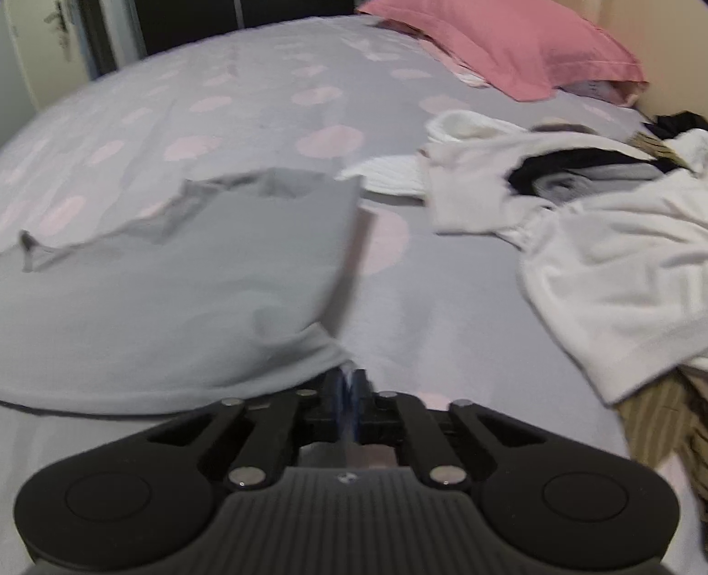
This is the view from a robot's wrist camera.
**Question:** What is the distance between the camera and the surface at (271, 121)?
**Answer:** In this image, the depth of the surface at (271, 121) is roughly 37.2 cm.

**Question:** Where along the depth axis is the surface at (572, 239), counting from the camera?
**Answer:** The surface at (572, 239) sits 19.3 cm from the camera.

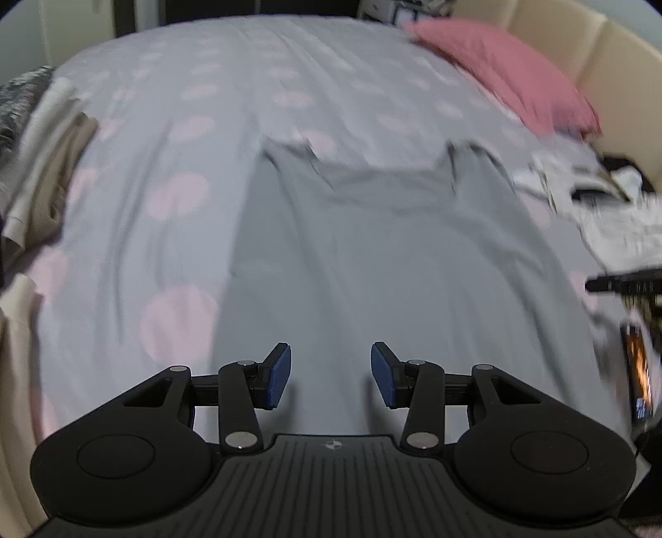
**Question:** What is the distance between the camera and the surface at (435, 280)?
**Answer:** In this image, the depth of the surface at (435, 280) is roughly 28.3 cm.

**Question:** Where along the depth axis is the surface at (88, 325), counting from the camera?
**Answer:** The surface at (88, 325) sits 20.1 cm from the camera.

